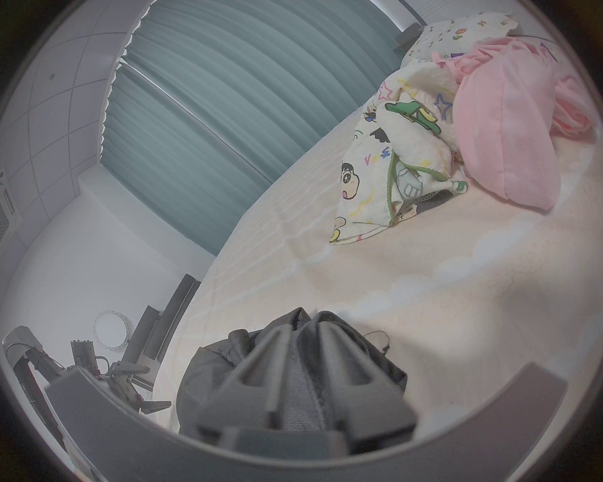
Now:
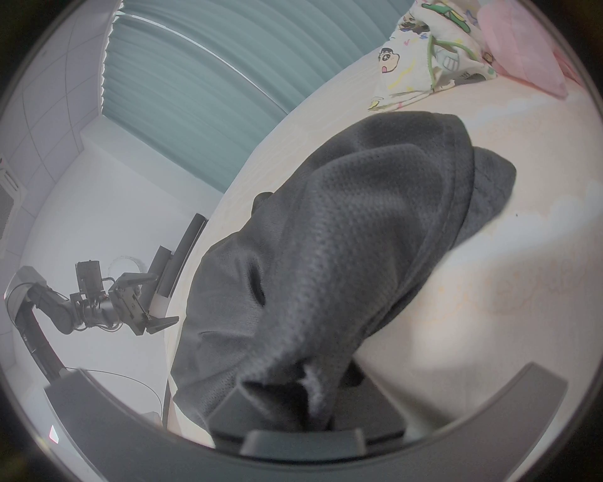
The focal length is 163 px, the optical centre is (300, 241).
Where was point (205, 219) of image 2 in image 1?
[194, 281]
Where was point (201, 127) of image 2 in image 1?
[192, 191]
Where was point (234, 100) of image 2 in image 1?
[223, 168]
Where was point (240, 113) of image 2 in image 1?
[228, 180]
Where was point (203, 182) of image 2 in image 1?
[193, 243]
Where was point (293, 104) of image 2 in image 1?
[276, 173]
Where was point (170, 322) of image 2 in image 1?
[163, 406]
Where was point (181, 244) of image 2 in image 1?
[168, 306]
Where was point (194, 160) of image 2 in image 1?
[185, 222]
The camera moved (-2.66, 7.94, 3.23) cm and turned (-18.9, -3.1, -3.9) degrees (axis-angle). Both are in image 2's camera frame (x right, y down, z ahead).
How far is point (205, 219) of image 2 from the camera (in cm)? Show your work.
Match in image 1: (194, 281)
Lens distortion: too large to triangulate
Depth by eye: about 210.1 cm
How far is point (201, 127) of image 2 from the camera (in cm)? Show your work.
Match in image 1: (192, 191)
Lens distortion: too large to triangulate
Depth by eye: about 140.0 cm
